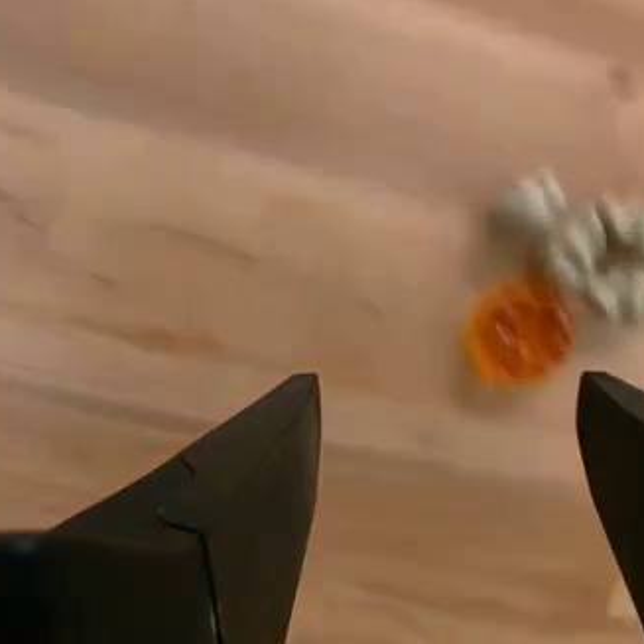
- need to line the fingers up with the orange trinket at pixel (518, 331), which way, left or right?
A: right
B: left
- A
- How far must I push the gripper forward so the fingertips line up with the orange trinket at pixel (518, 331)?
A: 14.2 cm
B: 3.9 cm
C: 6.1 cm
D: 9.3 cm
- B
